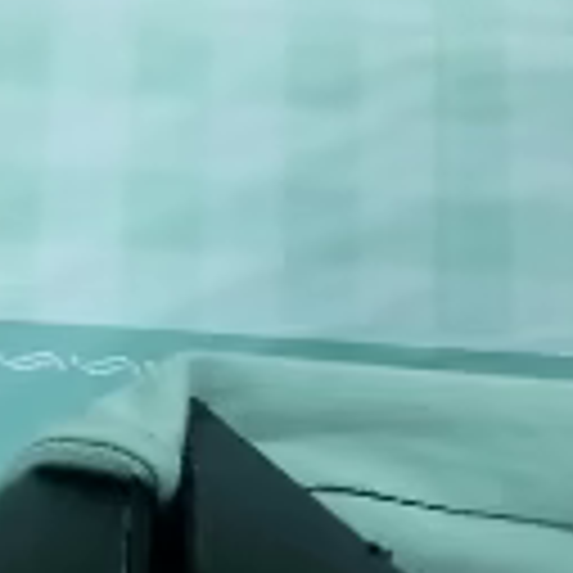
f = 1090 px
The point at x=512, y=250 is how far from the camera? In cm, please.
Roughly 55.0 centimetres
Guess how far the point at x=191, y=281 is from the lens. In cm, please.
Roughly 51.2 centimetres
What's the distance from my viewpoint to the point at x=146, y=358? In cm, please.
Roughly 50.0 centimetres
